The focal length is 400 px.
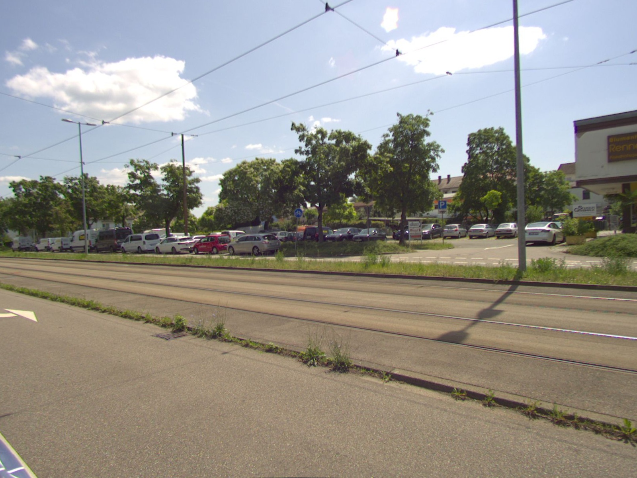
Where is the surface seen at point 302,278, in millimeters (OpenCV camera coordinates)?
(-529, 1227, 12766)

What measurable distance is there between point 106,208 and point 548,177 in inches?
2539

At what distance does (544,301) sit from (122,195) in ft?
127

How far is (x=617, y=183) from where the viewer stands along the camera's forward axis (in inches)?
939

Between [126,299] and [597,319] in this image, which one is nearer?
[597,319]

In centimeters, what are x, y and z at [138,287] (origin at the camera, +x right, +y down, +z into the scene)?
(-559, 145, 1203)

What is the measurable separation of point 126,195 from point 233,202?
2517 centimetres

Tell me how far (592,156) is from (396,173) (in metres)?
11.7

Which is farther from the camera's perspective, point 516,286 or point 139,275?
point 139,275

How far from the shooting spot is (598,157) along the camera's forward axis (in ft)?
75.8

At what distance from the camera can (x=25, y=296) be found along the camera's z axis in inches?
441

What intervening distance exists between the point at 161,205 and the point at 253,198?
25.7 metres

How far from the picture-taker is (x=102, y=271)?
747 inches

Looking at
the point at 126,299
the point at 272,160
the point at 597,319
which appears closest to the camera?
the point at 597,319

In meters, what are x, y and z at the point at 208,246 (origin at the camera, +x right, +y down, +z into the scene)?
(-8.67, 0.59, 30.93)

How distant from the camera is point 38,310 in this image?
28.2 ft

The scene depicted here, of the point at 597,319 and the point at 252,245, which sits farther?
the point at 252,245

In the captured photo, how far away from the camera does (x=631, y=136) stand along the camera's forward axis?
72.2 ft

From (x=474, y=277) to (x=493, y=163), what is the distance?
47966 mm

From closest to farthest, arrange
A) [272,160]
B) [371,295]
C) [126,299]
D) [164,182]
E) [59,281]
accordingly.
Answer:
[371,295] → [126,299] → [59,281] → [164,182] → [272,160]

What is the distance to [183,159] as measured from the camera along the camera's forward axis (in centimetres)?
3779

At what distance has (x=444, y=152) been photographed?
2938cm

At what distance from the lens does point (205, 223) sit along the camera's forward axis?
7462 centimetres
